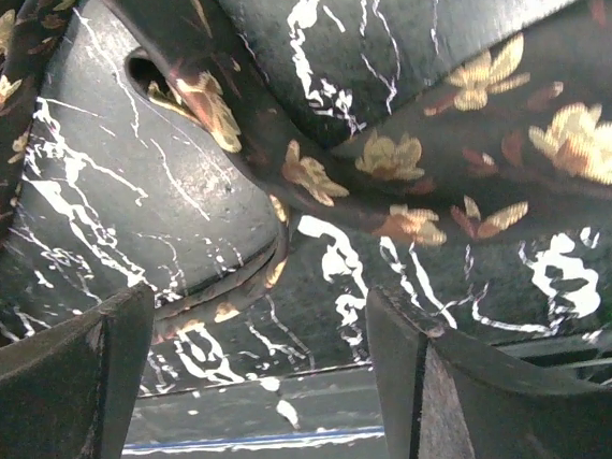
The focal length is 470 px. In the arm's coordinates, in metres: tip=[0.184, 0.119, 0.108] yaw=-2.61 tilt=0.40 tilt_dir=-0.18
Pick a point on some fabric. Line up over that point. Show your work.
Fabric: pixel (573, 130)
Going straight down, the gripper lands at: (324, 164)
Error right in the picture ≈ 0.092 m
Error up in the picture ≈ 0.040 m
Picture right, in the arm's axes = (cos(yaw), sin(yaw)) = (cos(-2.61), sin(-2.61)) = (-0.862, -0.507)
Picture up, in the arm's axes = (-sin(yaw), cos(yaw)) = (0.507, -0.862)
Move = error right × picture right + error up × picture up = 0.092 × (-0.862, -0.507) + 0.040 × (0.507, -0.862) = (-0.059, -0.081) m
Goal = tip + move = (0.184, 0.119) + (-0.059, -0.081) = (0.125, 0.038) m
Distance to move = √((-0.059)² + (-0.081)²) = 0.100 m
Lined up already (within 0.02 m)? 0.100 ≥ 0.02, so no
